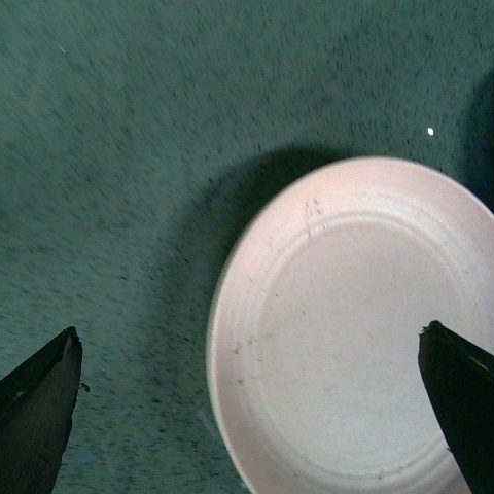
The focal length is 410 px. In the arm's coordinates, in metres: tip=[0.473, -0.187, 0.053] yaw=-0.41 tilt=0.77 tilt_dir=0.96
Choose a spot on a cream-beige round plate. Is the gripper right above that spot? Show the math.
Cream-beige round plate: at (376, 247)
Where the gripper would land: (171, 344)
Offset right in the picture ≈ 0.128 m
Offset up in the picture ≈ 0.063 m
Picture right, in the arm's axes = (cos(yaw), sin(yaw)) = (cos(-0.41), sin(-0.41)) = (0.917, -0.399)
Picture up, in the arm's axes = (-sin(yaw), cos(yaw)) = (0.399, 0.917)
Move = offset right × picture right + offset up × picture up = 0.128 × (0.917, -0.399) + 0.063 × (0.399, 0.917) = (0.143, 0.007) m
Target = tip + move = (0.473, -0.187) + (0.143, 0.007) = (0.616, -0.180) m
Distance to move = √(0.143² + 0.007²) = 0.143 m
Lined up (within 0.02 m)? 0.143 ≥ 0.02, so no
